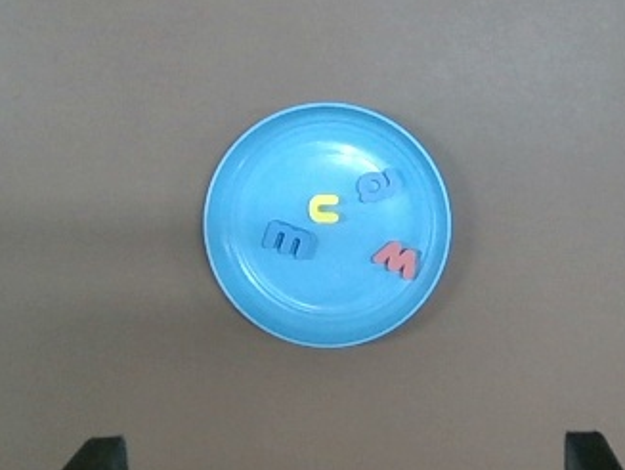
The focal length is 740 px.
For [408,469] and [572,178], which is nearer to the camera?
[572,178]

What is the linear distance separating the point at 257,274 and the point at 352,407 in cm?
14.0

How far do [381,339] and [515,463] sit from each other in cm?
15.7

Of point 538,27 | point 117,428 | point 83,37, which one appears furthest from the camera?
point 117,428

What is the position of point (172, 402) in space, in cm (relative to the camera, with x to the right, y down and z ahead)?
(-11.6, 14.1, 65.9)

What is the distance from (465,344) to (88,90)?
0.377 m

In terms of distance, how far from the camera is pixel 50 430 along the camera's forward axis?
0.676 metres

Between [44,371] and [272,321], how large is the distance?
0.674 feet

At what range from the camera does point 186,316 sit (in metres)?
0.646

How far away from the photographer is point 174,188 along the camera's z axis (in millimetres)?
630

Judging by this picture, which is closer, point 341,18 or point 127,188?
point 341,18

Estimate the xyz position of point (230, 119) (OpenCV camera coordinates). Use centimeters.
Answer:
(-6.6, -9.6, 61.6)

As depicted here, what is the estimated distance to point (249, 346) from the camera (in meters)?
0.643

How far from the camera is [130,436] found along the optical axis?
2.191ft

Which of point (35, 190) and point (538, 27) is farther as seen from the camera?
point (35, 190)

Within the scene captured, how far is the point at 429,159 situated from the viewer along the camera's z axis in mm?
578

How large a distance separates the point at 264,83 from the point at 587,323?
33.5cm

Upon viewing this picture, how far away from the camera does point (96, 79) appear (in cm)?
62.4

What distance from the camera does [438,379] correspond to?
0.628 metres

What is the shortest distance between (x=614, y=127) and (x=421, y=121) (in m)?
0.159

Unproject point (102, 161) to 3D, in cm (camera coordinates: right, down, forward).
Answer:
(-17.3, -6.2, 63.4)

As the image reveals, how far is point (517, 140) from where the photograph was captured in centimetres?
59.0

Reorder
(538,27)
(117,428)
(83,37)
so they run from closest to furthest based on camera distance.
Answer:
(538,27) < (83,37) < (117,428)
